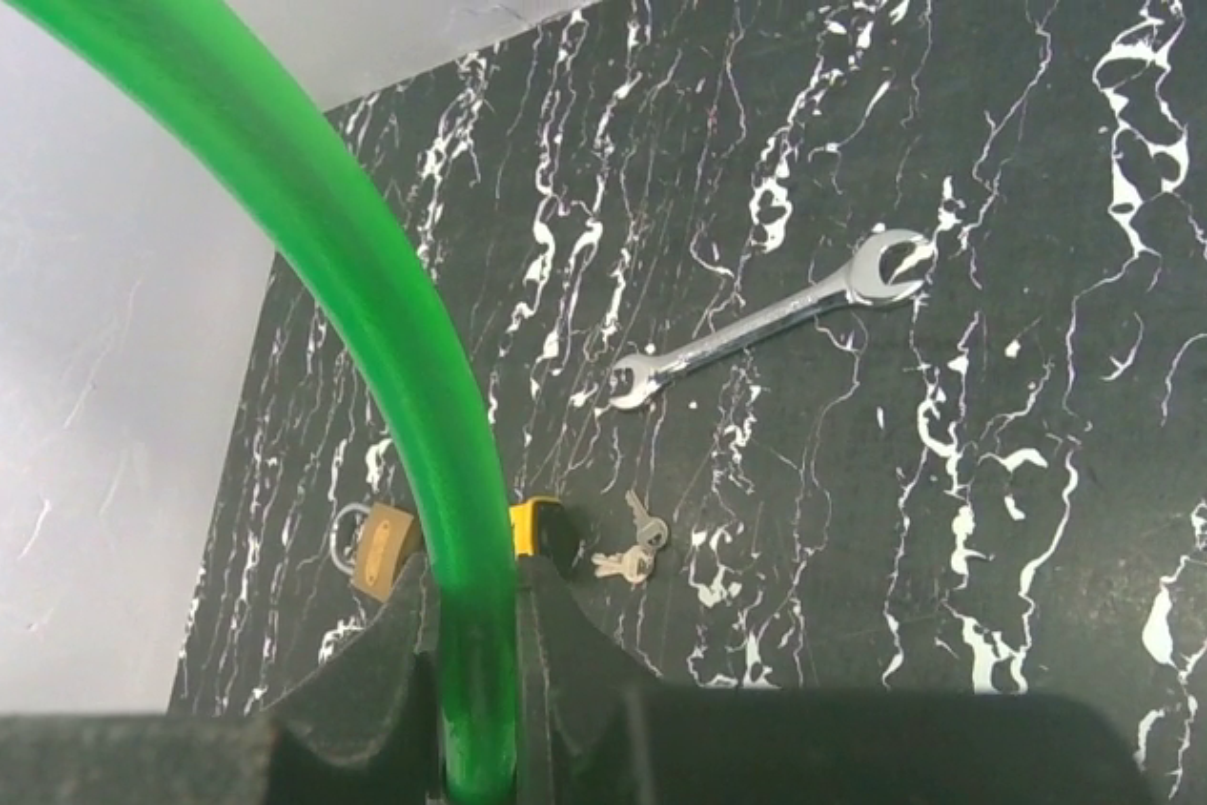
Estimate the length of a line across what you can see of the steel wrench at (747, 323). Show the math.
Real size ≈ 16.6 cm
Endpoints: (626, 371), (928, 252)
Apparent size = √((928 - 626)² + (371 - 252)²) = 325 px
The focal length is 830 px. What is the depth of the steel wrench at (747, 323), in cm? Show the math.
Depth = focal length × real size / apparent size = 830 × 16.6 / 325 = 42.4 cm
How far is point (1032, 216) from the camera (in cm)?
35.2
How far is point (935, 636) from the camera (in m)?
0.346
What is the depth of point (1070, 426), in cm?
32.6
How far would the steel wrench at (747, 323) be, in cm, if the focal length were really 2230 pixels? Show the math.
Depth = focal length × real size / apparent size = 2230 × 16.6 / 325 = 113.9 cm
